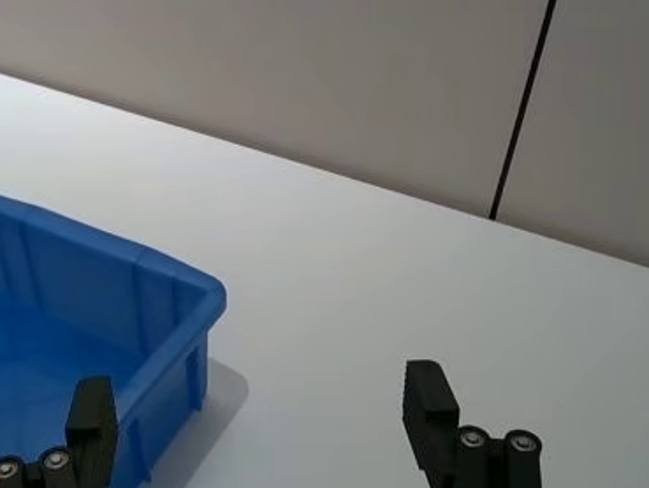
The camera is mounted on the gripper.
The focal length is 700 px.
The camera sees point [500, 22] at a depth of 0.433m.
Between point [29, 18] and point [393, 360], the nearer to the camera turns out to be point [393, 360].
By my estimate, point [634, 41] is 0.409m from the camera.
From the lens, point [468, 41] is about 0.448m away.
The distance from the camera to point [553, 155] is 0.467m.
Along the camera's viewing axis, point [561, 74] is 0.436m out.
